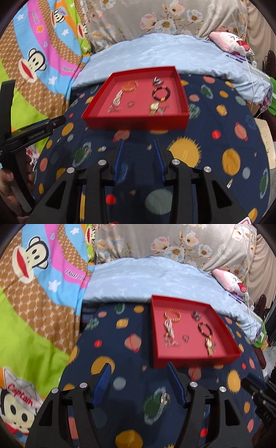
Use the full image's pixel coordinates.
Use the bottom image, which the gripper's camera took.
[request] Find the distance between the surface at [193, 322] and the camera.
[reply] 0.32 m
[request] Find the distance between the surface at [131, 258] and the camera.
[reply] 0.85 m
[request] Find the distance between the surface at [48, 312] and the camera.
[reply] 0.24 m
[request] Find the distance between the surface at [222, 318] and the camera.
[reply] 0.35 m
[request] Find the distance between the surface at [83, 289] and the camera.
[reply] 0.37 m
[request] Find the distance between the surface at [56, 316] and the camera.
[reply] 0.26 m
